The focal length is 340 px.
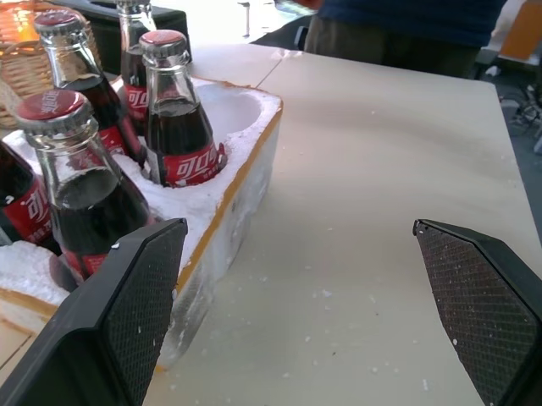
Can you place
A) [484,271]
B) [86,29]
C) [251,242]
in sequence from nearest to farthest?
[484,271], [86,29], [251,242]

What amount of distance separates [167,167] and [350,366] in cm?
19.2

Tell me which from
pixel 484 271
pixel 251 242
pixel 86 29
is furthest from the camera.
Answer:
pixel 251 242

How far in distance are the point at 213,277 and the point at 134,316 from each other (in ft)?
0.623

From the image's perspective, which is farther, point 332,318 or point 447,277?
point 332,318

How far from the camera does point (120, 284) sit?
6.4 centimetres

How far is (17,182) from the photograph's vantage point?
19.0 cm

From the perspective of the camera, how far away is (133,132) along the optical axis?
0.871 feet

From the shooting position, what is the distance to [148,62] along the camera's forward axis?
201 mm

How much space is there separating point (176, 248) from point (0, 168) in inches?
6.10

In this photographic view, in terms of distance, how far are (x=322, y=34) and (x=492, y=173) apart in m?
0.501

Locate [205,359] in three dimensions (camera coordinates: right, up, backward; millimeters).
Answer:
(-47, -111, -236)

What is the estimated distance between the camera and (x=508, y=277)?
2.57 inches

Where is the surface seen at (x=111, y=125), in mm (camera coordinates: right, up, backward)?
(-119, 58, -247)

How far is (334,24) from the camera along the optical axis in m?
0.719

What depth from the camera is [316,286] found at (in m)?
0.284

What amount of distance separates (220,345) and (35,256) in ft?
0.441

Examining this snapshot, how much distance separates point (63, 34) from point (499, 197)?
17.52 inches

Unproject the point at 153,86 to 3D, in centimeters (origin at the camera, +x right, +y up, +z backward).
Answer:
(-7.4, 7.5, -21.1)

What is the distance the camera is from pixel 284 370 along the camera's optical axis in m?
0.233

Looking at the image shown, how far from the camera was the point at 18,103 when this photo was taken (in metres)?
0.418

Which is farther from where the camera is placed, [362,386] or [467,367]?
[362,386]
